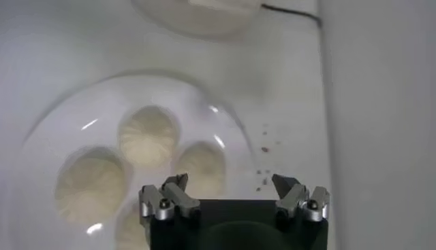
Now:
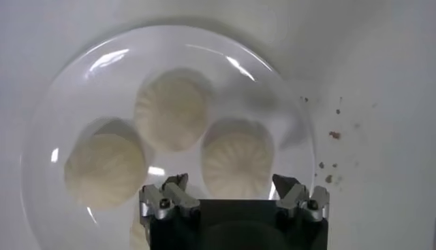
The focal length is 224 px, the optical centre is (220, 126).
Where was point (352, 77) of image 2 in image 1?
[272, 110]
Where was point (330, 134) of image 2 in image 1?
[262, 149]
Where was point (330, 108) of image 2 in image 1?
[259, 131]
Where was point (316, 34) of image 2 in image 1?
[246, 82]
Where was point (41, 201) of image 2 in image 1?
[27, 222]
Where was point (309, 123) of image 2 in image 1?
[248, 142]
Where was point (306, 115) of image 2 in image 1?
[245, 136]
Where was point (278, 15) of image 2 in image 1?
[221, 70]
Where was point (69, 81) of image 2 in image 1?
[64, 115]
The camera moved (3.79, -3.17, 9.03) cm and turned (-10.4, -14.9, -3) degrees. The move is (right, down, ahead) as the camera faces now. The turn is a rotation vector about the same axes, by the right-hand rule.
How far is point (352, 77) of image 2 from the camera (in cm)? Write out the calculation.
In image 1: (272, 110)
Lens distortion: small
Without the rotation = (272, 110) rotated by (10.4, 14.9, 3) degrees = (344, 69)
Shift in x = 344 - 352 = -8 px, too small to triangulate
Estimated depth ~ 27.8 cm
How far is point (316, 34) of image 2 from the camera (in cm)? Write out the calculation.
In image 1: (246, 82)
Lens distortion: small
Without the rotation = (246, 82) rotated by (10.4, 14.9, 3) degrees = (316, 36)
Shift in y = 36 - 34 = 2 px, too small to triangulate
Estimated depth ~ 27.3 cm
